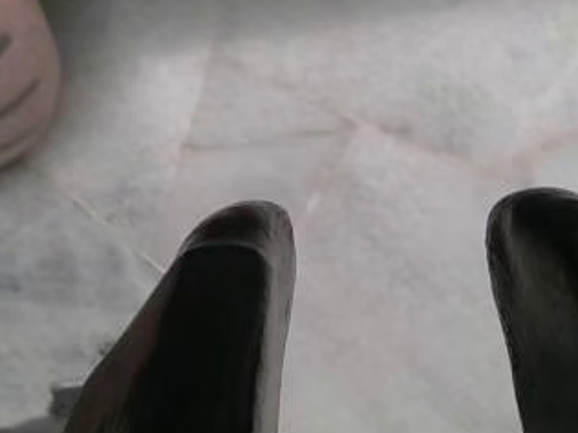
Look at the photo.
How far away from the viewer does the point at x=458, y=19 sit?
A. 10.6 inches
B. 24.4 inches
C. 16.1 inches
B

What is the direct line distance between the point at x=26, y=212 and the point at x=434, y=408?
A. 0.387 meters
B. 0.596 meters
A

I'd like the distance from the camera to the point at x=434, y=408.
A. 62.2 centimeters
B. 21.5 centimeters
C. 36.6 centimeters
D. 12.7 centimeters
A

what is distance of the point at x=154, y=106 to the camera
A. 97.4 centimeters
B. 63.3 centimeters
B

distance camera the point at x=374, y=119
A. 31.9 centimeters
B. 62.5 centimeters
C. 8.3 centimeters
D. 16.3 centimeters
B

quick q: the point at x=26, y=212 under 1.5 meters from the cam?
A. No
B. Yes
B

